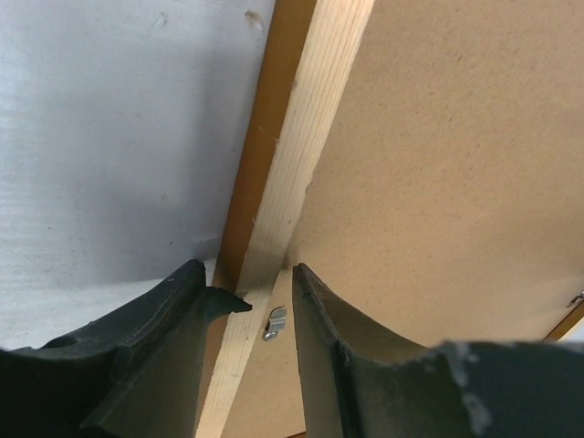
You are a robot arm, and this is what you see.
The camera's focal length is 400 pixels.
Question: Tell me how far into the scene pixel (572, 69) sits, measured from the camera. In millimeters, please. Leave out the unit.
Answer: 165

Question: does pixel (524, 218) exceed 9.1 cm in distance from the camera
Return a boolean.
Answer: True

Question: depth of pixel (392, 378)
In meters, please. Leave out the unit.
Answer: 0.042

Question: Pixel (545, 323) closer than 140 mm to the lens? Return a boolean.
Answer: False

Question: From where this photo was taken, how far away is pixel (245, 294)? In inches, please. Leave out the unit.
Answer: 5.5

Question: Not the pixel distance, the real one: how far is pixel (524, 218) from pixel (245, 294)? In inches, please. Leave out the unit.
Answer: 6.6

